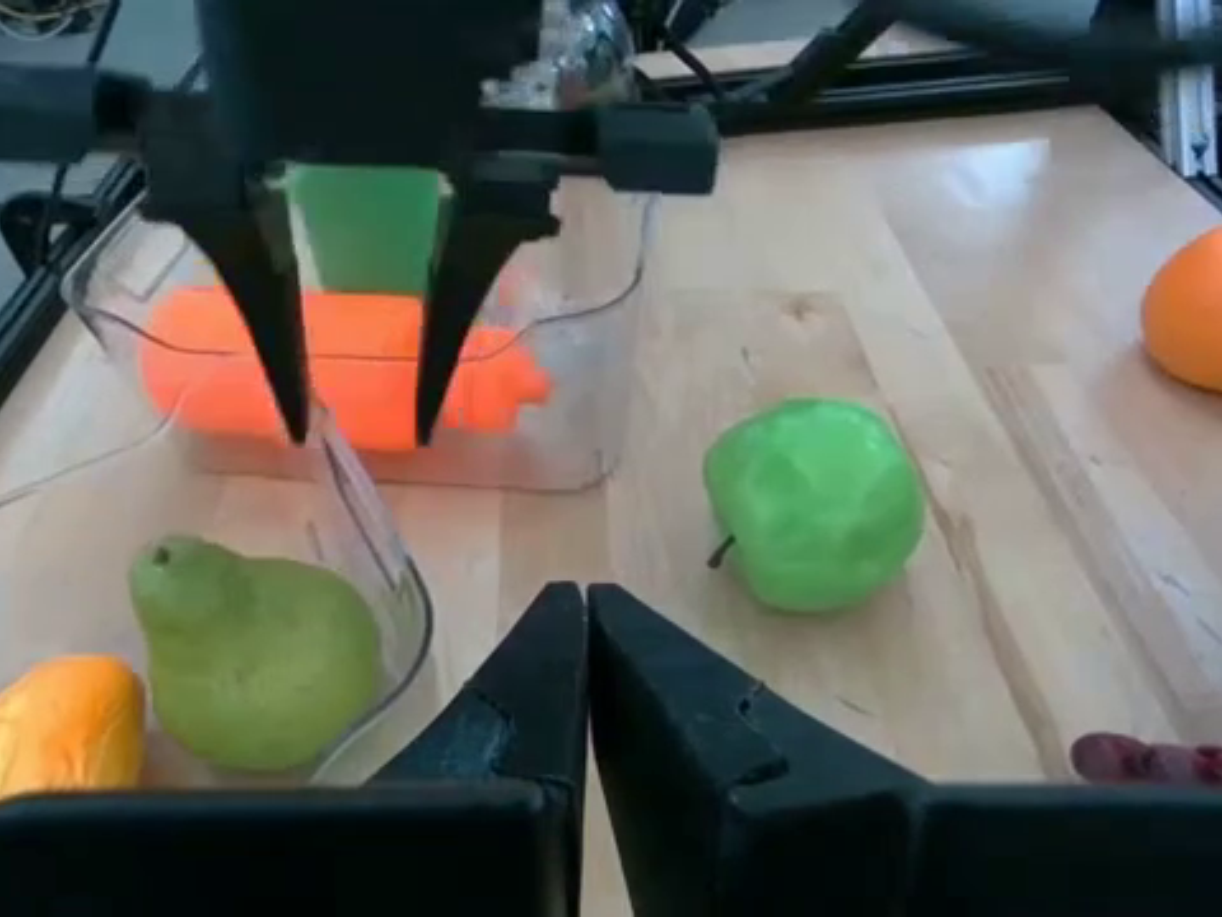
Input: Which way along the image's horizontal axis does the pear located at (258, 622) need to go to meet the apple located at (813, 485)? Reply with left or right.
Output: Right
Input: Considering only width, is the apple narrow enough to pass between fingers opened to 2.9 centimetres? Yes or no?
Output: No
